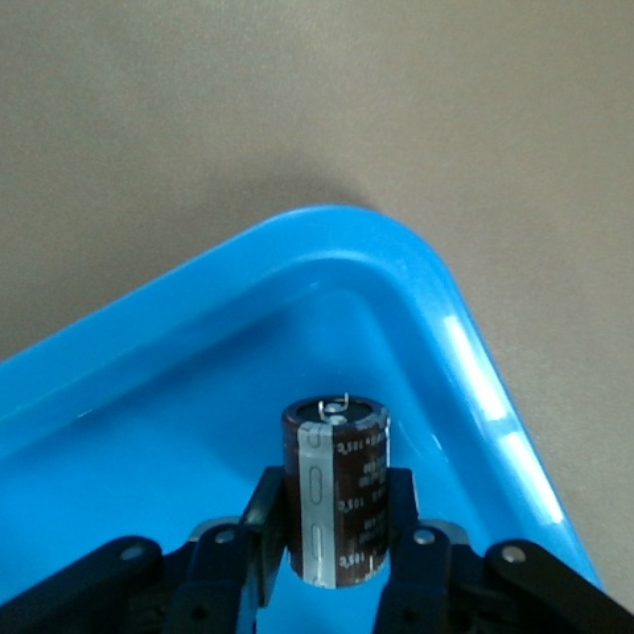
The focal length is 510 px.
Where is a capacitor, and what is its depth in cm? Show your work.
Location: (333, 435)
Edge pixels: (287, 491), (386, 491)
Span in pixels = 386 − 287 = 99 px
True span ≈ 2.7 cm
Depth = focal length × true span / span in pixels = 510 × 2.7 / 99 = 13.9 cm
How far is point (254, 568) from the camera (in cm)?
11.6
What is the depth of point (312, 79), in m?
0.152
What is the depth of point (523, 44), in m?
0.154
